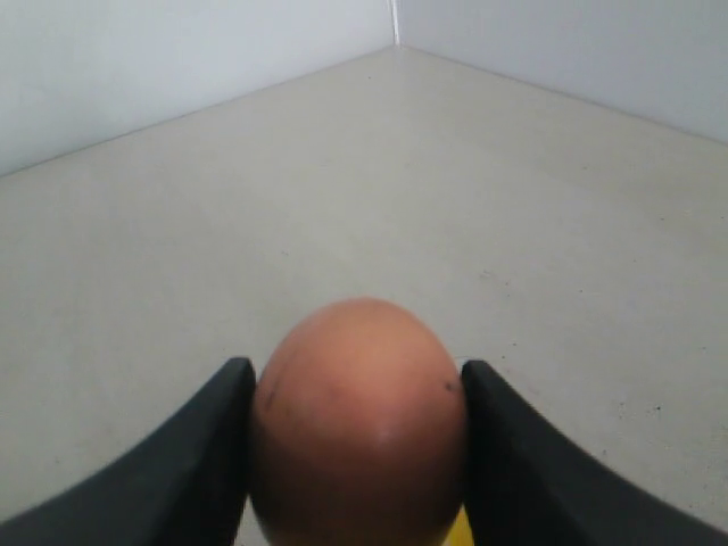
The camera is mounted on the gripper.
The egg @ <358, 422> closer than 4.4 in to the lens?
Yes.
Which is closer to the camera if you compare the spot at pixel <73, 135> and the spot at pixel <299, 397>? Tell me briefly.
The spot at pixel <299, 397> is nearer.
From this vantage point, how far off is the spot at pixel <480, 110>? (Unit: inches) Tell me briefly.
Somewhere near 18 in.
Checking: how far is the spot at pixel <479, 386> from my camera right now? (Unit: inches) Tell me briefly.
4 in from the camera.
How far off is the spot at pixel <58, 55> from whoever took this picture? (Unit: inches) Tell me briefly.
The camera is 18 in from the spot at pixel <58, 55>.
